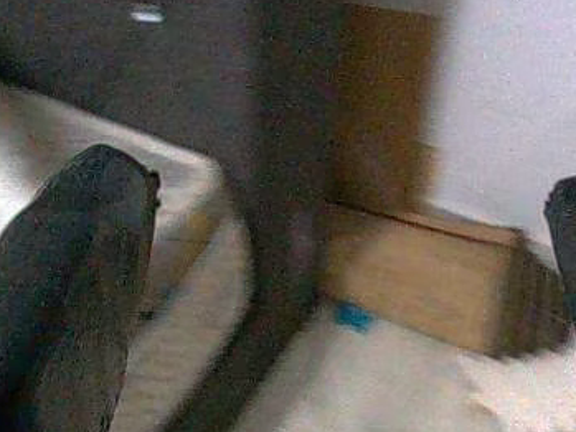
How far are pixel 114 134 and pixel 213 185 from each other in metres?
0.150

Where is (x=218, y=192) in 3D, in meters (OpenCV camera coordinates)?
(-0.073, -0.025, 0.707)

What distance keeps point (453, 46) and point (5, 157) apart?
2.190 ft

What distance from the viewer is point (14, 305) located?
0.062 meters

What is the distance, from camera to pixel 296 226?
0.861m

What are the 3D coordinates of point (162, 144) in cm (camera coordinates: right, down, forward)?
(-14.4, -8.2, 76.8)

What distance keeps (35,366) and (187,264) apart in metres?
0.595

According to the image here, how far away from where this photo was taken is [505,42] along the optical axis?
916mm

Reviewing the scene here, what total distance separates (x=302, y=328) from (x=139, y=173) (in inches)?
37.65

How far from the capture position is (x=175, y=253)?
64.1 cm

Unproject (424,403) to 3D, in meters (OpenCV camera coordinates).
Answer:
(0.192, 0.262, 0.966)

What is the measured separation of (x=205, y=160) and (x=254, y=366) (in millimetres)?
300

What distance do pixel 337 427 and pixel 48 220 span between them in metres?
0.911

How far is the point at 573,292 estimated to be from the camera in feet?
0.318

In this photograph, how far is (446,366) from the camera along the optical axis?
3.326ft

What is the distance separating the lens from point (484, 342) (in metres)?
1.008

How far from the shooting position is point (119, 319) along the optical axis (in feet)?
0.286

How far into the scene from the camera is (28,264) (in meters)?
0.067
